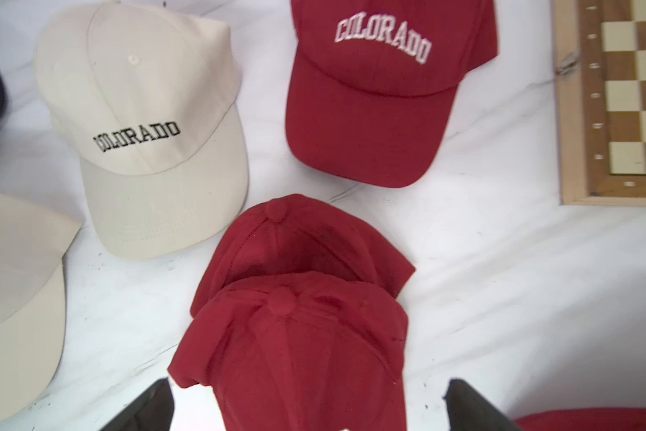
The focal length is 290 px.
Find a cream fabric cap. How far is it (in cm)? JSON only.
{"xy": [138, 75], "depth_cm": 21.9}
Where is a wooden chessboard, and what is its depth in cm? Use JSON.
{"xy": [639, 45], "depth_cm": 24.9}
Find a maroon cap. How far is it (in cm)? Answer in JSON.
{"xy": [294, 343], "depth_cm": 16.3}
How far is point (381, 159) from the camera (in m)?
0.26
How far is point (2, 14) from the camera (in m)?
0.34
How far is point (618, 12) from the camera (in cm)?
25.4
